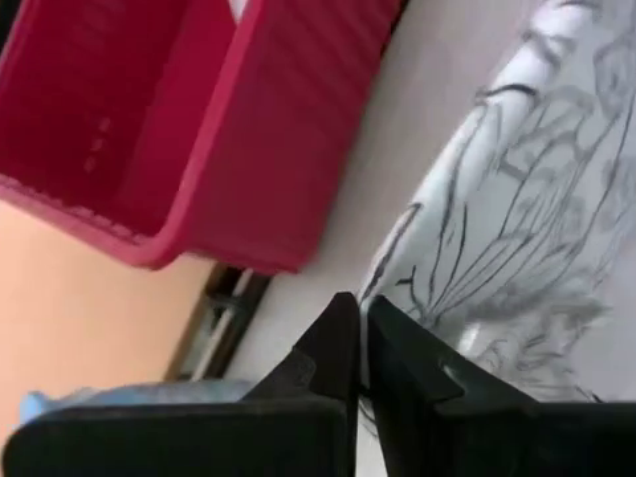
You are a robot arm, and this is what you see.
Operator: Hey, which is nearer the camera, pixel column 241, row 376 or pixel column 264, row 216? Use a full sentence.
Robot: Checking pixel column 241, row 376 against pixel column 264, row 216, the one with less depth is pixel column 264, row 216.
Operator: Need to know the nearer one: pixel column 375, row 374 or pixel column 286, row 110. Use a full sentence.
Robot: From the camera's viewpoint, the closer of pixel column 375, row 374 and pixel column 286, row 110 is pixel column 375, row 374.
Operator: checking depth order, pixel column 297, row 119 or pixel column 40, row 257 nearer the camera? Use a full sentence.
Robot: For pixel column 297, row 119 versus pixel column 40, row 257, closer to the camera is pixel column 297, row 119.
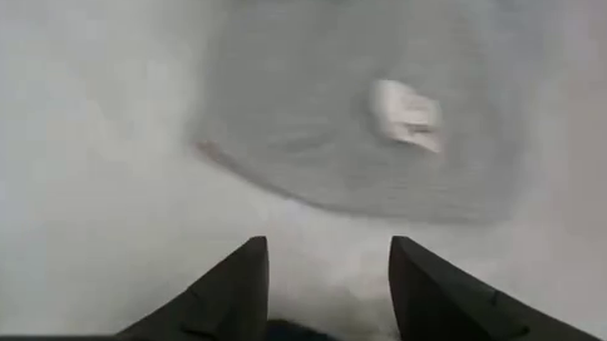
Operator: Hey, which is nearer the camera, pixel column 408, row 282 or pixel column 590, row 100? Use a full sentence.
Robot: Checking pixel column 408, row 282 against pixel column 590, row 100, the one with less depth is pixel column 408, row 282.
Operator: checking depth order, pixel column 290, row 257 or pixel column 445, row 94 nearer the camera? Use a full sentence.
Robot: For pixel column 290, row 257 versus pixel column 445, row 94, closer to the camera is pixel column 290, row 257.
